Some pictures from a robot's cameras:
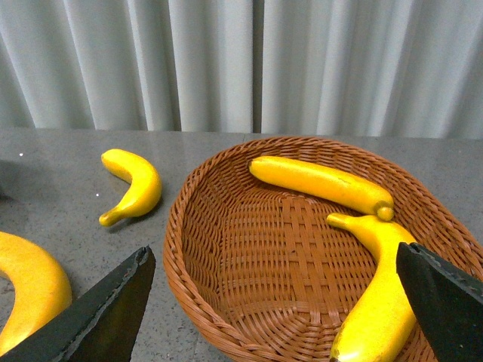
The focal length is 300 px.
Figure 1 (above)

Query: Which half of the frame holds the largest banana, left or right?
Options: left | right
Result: right
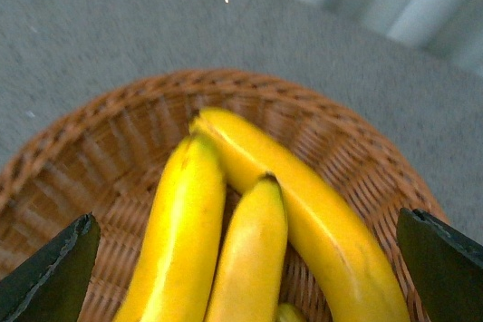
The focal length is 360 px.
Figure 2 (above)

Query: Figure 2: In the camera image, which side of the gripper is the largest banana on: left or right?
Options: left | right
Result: left
